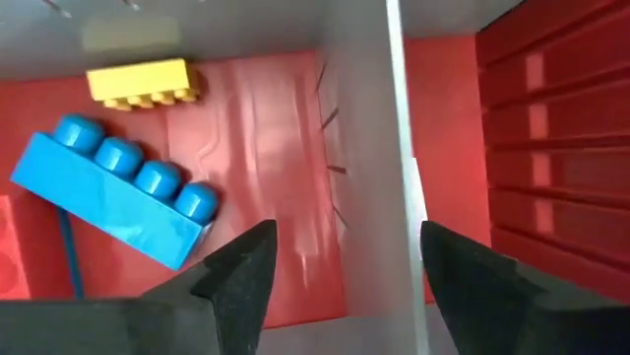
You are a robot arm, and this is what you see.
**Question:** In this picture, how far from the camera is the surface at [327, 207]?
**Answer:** That's 9.8 in.

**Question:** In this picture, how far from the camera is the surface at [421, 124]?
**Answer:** That's 9.9 in.

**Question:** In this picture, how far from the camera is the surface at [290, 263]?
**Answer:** That's 9.8 in.

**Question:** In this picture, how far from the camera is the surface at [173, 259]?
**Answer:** That's 8.6 in.

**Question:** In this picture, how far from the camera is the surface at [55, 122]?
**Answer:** That's 9.1 in.

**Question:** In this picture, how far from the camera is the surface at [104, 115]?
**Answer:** That's 9.2 in.

